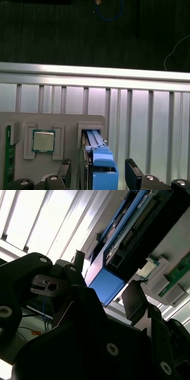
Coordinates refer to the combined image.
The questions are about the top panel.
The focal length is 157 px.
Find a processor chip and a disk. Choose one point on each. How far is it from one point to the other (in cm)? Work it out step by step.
Processor chip: pixel (43, 141), depth ~ 25.6 cm
Disk: pixel (100, 160), depth ~ 12.0 cm
Gap across the image ~ 8.6 cm
Depth gap = 25.6 - 12.0 = 13.6 cm
Straight-line distance = sqrt(gap across the image**2 + depth gap**2) = sqrt(8.6**2 + 13.6**2) = 16.1 cm
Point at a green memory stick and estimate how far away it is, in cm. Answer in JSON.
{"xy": [7, 158], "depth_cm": 24.3}
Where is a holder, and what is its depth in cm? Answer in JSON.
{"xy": [65, 120], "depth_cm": 27.0}
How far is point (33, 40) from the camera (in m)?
1.064
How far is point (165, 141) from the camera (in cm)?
28.7
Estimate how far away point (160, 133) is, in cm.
28.6
